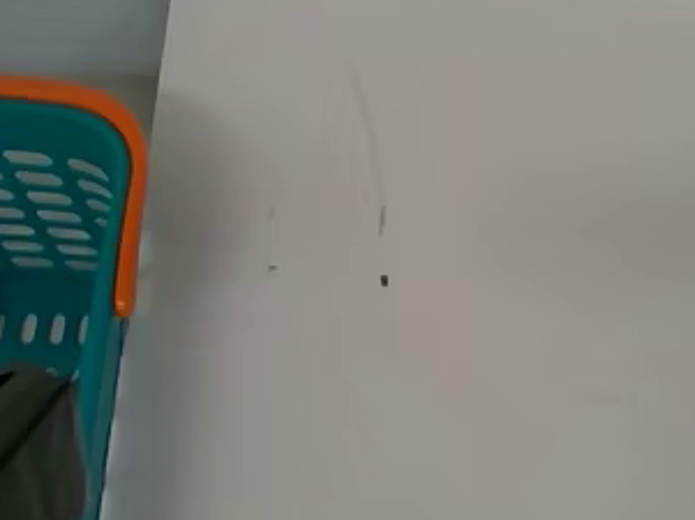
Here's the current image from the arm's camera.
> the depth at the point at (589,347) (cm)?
~45.7 centimeters.
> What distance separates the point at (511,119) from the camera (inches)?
~20.5 inches.
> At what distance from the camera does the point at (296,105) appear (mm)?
~523 millimeters.
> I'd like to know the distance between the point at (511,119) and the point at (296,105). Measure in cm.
~12.3 centimeters.
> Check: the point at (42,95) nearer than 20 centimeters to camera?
No.
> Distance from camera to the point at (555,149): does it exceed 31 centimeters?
Yes.
